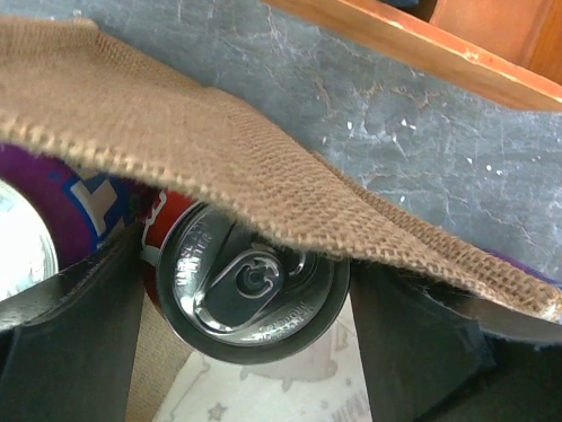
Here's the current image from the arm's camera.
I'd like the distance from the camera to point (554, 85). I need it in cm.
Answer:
20.5 cm
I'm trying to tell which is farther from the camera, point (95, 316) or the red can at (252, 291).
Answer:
the red can at (252, 291)
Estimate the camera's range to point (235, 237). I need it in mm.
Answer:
115 mm
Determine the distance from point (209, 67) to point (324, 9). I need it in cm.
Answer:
6.2 cm
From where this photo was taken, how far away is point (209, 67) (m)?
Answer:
0.215 m
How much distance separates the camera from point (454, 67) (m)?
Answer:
0.213 m
